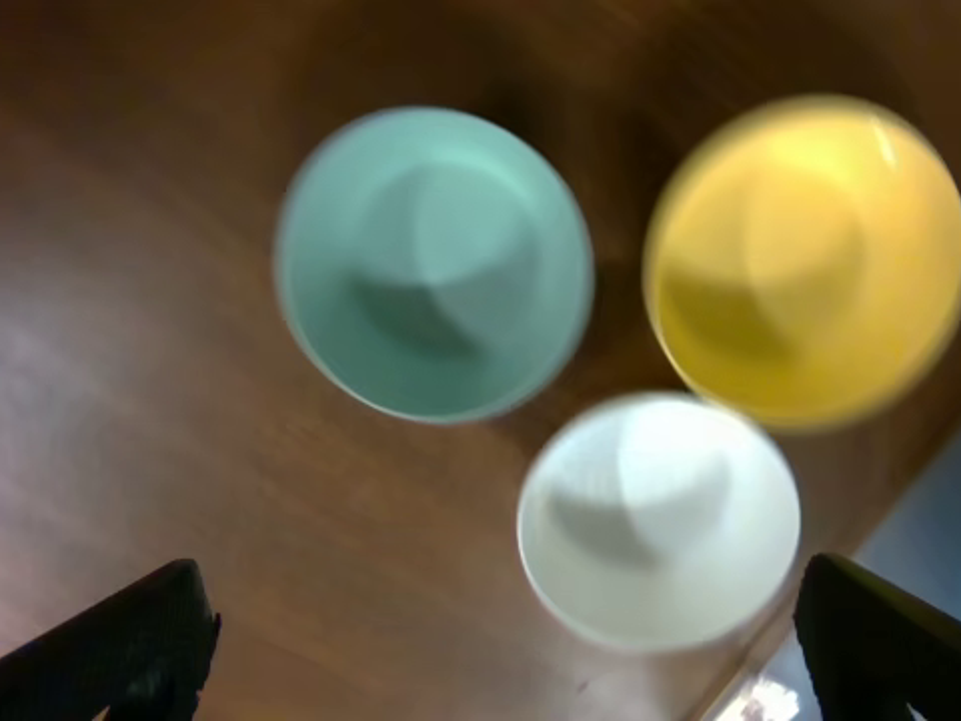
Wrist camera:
Relative to the jaws, the side-to-side position of the yellow bowl near <811, 257> is 13.3cm to the right.
To be level with the yellow bowl near <811, 257>, the gripper must still advance 20.9cm.
